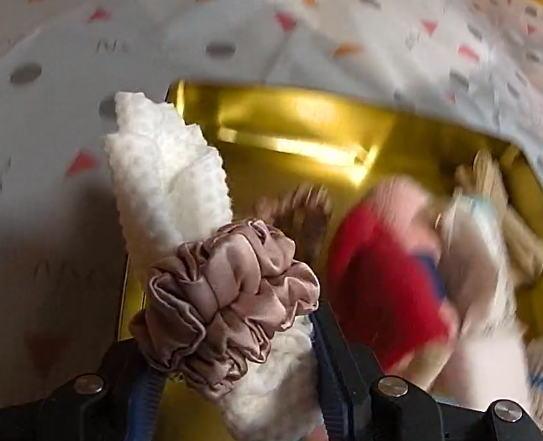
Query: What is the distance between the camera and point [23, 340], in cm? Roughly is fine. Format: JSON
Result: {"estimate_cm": 18}
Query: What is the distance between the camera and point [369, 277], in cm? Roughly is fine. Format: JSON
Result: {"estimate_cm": 16}
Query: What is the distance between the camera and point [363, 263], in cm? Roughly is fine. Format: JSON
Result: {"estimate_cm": 16}
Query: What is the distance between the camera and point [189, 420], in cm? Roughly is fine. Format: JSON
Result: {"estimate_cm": 18}
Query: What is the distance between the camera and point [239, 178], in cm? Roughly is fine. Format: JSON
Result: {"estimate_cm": 27}
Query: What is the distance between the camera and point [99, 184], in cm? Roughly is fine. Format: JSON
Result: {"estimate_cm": 24}
